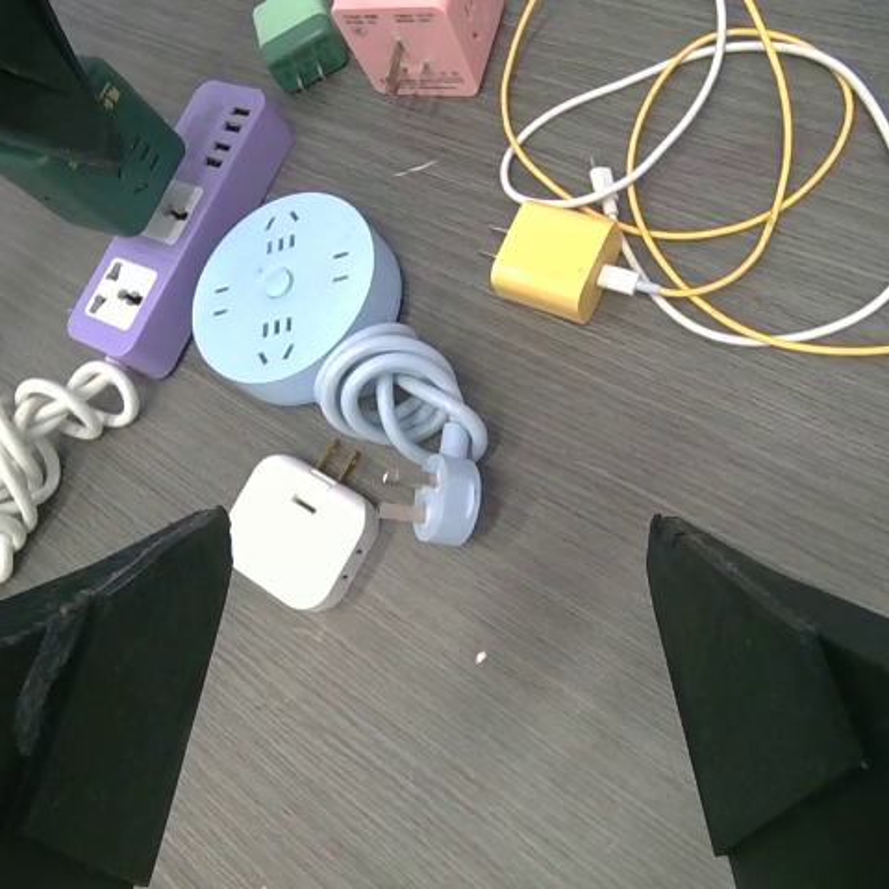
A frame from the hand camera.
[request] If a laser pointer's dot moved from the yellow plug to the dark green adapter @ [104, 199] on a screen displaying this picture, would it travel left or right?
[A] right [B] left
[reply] B
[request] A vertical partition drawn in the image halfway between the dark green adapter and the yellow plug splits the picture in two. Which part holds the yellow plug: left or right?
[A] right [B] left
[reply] A
